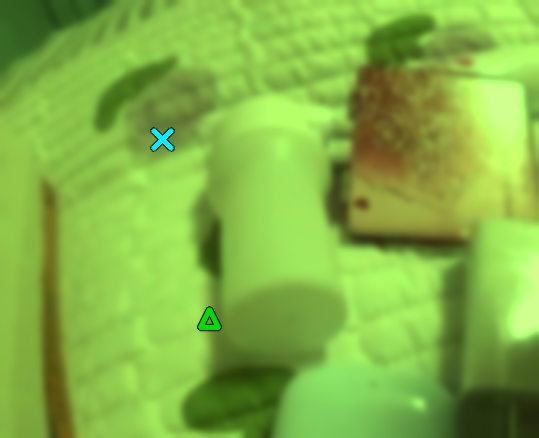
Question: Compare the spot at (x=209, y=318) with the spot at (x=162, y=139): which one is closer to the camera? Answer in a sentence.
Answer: Of the spot at (x=209, y=318) and the spot at (x=162, y=139), the shallower in depth is the spot at (x=209, y=318).

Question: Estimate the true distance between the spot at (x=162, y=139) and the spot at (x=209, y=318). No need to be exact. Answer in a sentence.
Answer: The distance from the spot at (x=162, y=139) to the spot at (x=209, y=318) is 0.10 m.

